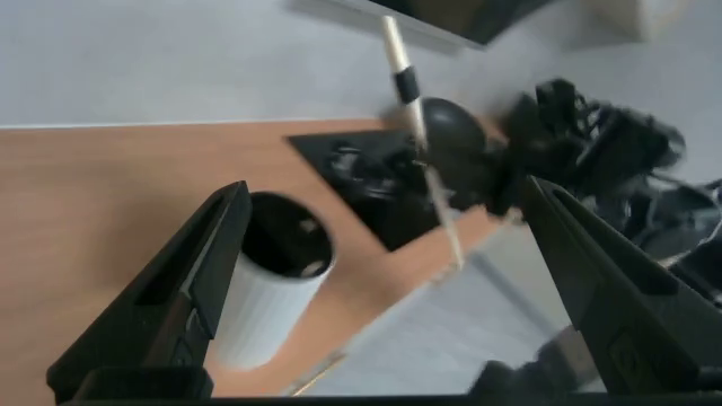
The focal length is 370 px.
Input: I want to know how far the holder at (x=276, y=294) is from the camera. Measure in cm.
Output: approximately 37.7 centimetres
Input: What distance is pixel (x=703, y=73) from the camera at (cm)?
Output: approximately 158.5 centimetres
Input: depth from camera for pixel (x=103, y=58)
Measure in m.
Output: approximately 0.587 metres
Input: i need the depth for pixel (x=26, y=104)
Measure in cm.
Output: approximately 56.5 centimetres
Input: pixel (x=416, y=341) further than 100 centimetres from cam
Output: yes
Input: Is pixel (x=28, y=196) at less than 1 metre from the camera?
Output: yes
